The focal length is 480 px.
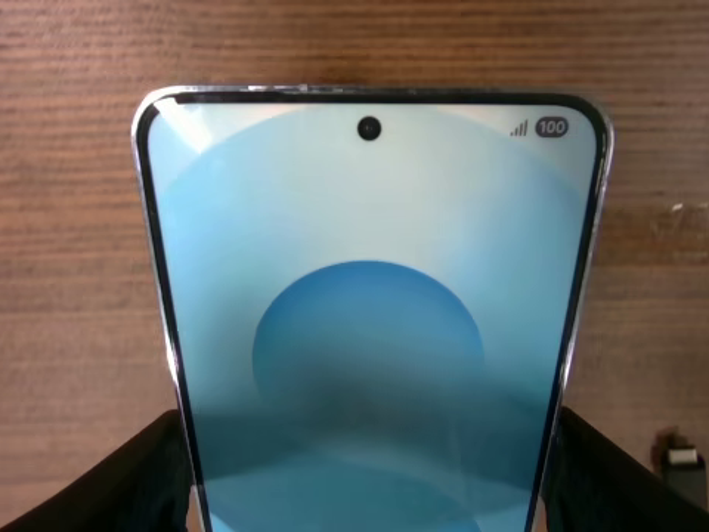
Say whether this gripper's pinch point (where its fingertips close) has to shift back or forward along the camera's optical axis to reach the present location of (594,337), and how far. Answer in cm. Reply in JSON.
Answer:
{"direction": "forward", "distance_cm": 4.1}

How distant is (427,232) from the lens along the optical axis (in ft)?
0.245

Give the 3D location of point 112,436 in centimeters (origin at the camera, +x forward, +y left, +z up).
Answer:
(15.3, 7.6, -5.4)

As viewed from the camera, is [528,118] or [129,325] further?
[129,325]

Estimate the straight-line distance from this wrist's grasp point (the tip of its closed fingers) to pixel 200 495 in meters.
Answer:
0.036

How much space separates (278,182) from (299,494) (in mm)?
64

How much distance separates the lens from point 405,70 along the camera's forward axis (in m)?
0.107

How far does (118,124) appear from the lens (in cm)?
11.3

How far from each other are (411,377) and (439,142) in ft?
0.136

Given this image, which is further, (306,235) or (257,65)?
(257,65)

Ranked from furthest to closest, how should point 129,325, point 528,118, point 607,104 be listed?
point 129,325 → point 607,104 → point 528,118

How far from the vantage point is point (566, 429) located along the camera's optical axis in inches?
3.37

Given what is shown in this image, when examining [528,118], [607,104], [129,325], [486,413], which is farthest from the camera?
[129,325]

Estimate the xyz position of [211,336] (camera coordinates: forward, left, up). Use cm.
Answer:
(8.3, 2.5, -1.2)

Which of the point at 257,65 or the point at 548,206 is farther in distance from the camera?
the point at 257,65

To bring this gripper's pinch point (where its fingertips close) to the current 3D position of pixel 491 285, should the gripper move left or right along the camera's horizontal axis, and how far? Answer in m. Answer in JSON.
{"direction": "right", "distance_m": 0.021}

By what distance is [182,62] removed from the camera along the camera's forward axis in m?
0.107

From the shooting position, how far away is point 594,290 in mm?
129

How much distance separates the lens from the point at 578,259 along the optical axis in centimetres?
7.5

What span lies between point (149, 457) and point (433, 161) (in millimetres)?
66

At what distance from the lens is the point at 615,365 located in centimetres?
14.0

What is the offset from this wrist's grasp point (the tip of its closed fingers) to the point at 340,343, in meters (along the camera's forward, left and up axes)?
(-0.012, 0.004, 0.020)

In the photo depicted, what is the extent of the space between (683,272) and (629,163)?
0.037 meters

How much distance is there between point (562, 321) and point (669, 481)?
0.393ft

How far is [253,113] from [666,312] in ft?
0.413

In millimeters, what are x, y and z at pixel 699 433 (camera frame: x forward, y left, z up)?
(151, -112, -55)

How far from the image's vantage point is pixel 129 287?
0.130 m
